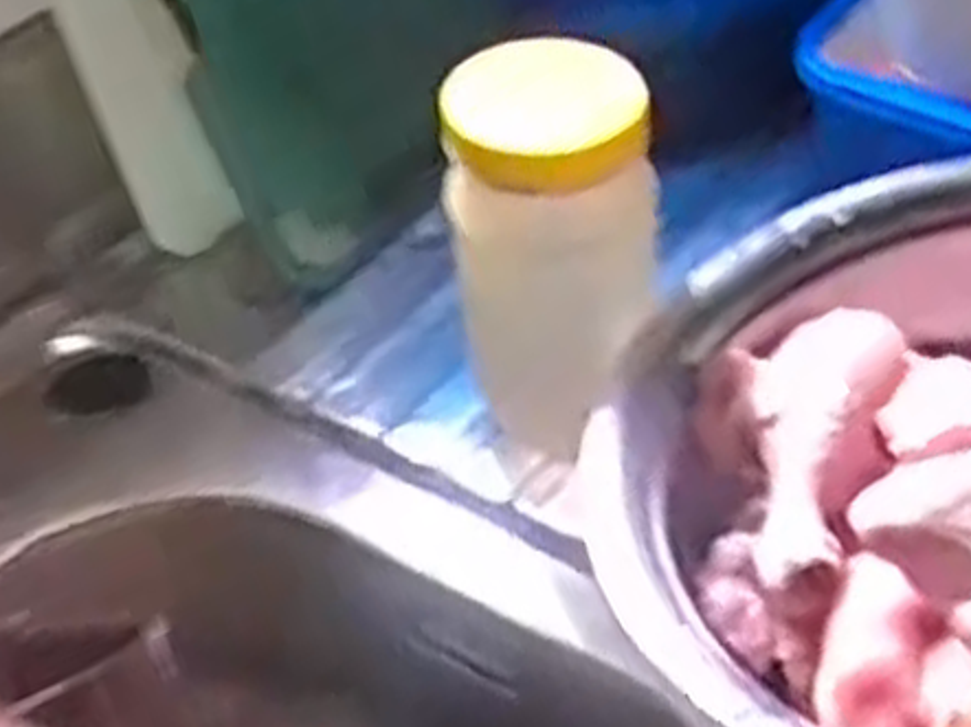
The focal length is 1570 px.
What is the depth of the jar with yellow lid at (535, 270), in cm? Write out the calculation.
Opposite edges: (508, 40), (551, 500)
True size: about 18.0 cm
Size in pixels = sqrt((551 - 508)^2 + (500 - 40)^2) = 462 px
Distance = focal length * true size / size in pixels = 1570 * 18.0 / 462 = 61.2 cm
